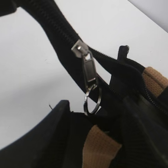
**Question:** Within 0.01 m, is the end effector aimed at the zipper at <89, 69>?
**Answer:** no

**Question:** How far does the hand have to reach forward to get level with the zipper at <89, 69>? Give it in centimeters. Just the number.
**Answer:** 1.2

